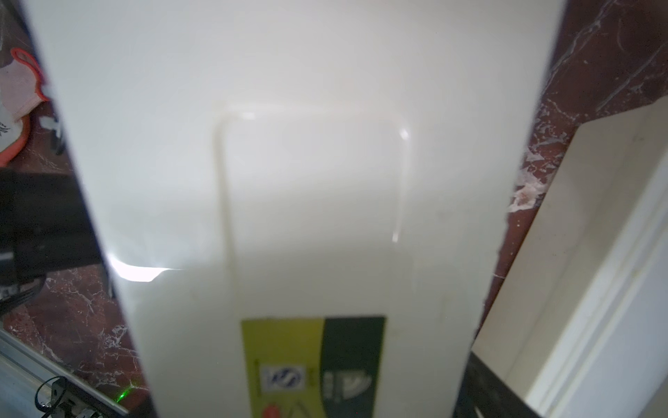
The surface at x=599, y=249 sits 5.0 in from the camera.
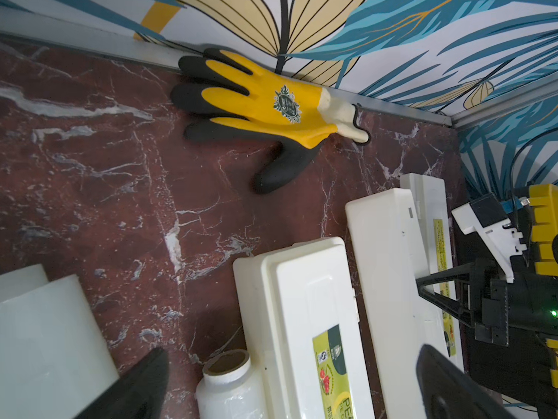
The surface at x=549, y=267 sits 14.7 in from the camera.
